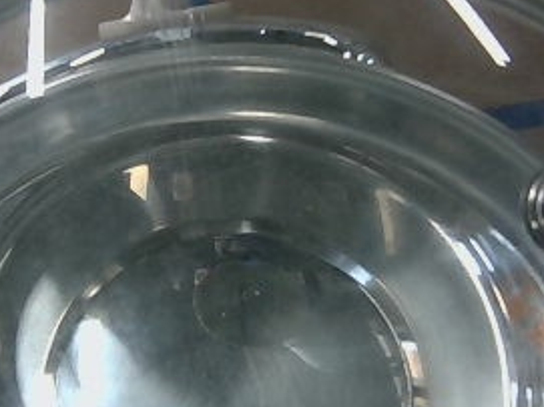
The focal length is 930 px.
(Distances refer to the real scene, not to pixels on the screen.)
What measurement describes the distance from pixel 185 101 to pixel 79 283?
0.073 meters

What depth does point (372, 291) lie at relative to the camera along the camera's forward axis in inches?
10.90

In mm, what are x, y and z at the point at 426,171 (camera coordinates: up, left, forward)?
(8, -40, 245)

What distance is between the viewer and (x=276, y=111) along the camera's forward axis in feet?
0.772

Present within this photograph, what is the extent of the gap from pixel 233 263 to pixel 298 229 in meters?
0.022

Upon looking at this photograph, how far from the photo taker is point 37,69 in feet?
0.672

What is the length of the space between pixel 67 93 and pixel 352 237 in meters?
0.098

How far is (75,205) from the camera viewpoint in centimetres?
25.3

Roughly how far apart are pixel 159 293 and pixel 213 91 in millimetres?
75

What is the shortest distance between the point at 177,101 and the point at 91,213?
4.9 centimetres

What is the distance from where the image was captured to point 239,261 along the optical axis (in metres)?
0.276

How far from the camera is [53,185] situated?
24.2 centimetres

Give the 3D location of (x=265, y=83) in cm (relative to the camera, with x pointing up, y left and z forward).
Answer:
(2.9, 0.2, 22.7)

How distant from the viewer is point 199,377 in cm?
28.1

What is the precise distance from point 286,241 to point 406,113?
0.206 ft

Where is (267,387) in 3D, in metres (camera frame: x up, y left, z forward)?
(-0.056, 0.001, 0.283)

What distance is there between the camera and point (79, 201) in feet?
0.829

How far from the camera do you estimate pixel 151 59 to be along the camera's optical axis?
215 millimetres
